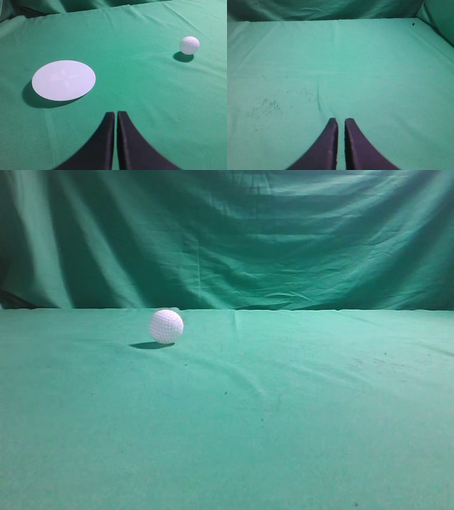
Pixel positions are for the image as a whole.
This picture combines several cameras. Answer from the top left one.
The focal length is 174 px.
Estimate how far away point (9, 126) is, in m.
0.272
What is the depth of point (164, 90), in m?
0.316
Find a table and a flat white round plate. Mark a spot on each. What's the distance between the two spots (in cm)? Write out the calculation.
Table: pixel (142, 88), depth ~ 32.2 cm
Flat white round plate: pixel (63, 80), depth ~ 34.0 cm
Offset across the image ~ 15.0 cm
Depth offset = 34.0 - 32.2 = 1.8 cm
Straight-line distance = sqrt(offset across the image**2 + depth offset**2) = sqrt(15.0**2 + 1.8**2) = 15.1 cm
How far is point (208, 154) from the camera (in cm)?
22.4
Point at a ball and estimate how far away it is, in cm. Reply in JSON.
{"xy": [189, 45], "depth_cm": 37.2}
